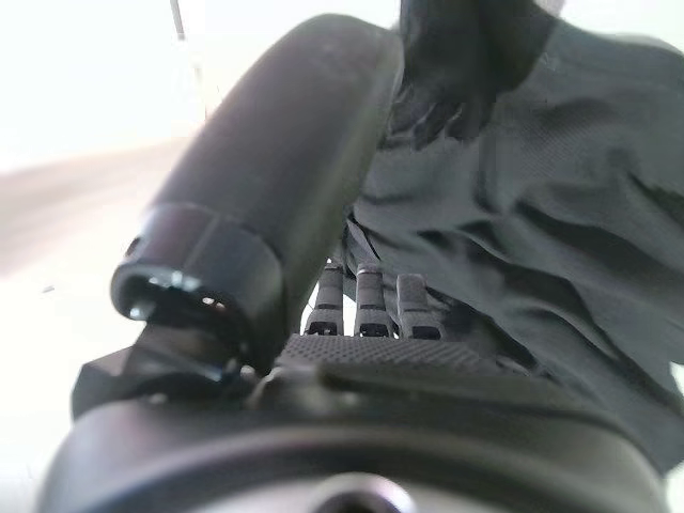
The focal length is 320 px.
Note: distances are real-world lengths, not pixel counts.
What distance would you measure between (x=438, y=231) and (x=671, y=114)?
164 millimetres

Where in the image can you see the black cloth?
(534, 215)

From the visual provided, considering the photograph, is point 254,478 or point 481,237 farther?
point 481,237

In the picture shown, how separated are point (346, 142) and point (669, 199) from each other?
23.7 centimetres

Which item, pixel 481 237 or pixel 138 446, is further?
pixel 481 237

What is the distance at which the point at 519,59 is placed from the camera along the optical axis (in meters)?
0.226

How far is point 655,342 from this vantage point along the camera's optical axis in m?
0.215

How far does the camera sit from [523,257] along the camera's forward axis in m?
0.257

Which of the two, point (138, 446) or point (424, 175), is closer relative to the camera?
point (138, 446)

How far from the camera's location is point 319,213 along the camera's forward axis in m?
0.057

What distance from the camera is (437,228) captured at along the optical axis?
0.303 meters

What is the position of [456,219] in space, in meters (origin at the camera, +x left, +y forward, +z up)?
(-0.125, 0.287, 0.030)

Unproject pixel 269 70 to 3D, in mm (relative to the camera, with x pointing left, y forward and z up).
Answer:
(9, 62, 35)

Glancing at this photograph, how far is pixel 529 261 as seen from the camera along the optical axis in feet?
0.832

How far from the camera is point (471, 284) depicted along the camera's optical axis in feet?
0.968

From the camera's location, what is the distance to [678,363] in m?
0.211

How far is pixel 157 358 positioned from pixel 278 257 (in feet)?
0.074

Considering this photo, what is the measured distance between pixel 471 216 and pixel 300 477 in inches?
10.97
